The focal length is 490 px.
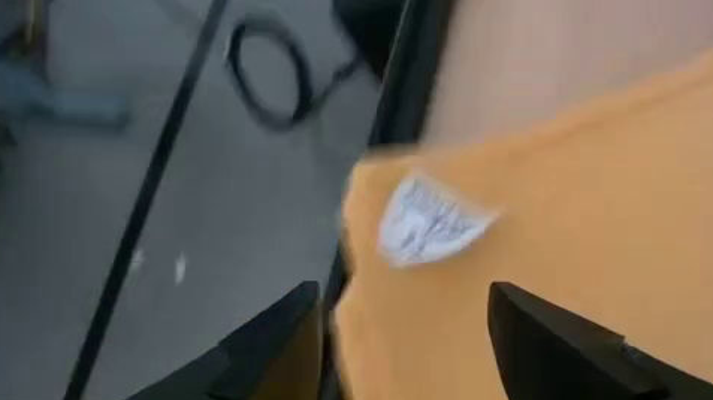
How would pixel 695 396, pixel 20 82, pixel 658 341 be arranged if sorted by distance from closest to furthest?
pixel 695 396
pixel 658 341
pixel 20 82

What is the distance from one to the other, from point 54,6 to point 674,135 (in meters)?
2.439

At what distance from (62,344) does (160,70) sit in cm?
92.4

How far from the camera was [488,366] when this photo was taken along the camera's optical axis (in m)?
0.189

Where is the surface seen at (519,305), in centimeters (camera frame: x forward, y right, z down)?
(9.2, 3.2, 2.1)

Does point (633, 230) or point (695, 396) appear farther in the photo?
point (633, 230)

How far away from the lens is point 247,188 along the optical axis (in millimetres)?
1358

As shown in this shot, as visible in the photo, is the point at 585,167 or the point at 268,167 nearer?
the point at 585,167

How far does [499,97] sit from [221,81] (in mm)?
1434

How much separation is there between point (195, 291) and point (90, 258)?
439 mm

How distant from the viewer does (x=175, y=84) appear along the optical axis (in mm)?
1616

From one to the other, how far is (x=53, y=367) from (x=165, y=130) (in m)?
0.789

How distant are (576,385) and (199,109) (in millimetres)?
1585

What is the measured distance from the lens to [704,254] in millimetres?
174

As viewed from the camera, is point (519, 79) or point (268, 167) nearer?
point (519, 79)

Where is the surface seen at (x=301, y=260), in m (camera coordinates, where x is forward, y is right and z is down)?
(1.216, -0.138, 0.153)

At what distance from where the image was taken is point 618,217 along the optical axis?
19.0 centimetres

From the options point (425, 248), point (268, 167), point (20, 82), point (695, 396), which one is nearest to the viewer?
point (695, 396)

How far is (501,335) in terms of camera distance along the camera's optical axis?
0.340 ft

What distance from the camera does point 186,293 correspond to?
4.339 feet

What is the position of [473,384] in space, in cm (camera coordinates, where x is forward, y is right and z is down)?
(18.9, 4.7, 7.4)

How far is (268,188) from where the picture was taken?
4.363 ft

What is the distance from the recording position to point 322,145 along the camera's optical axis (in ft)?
4.288
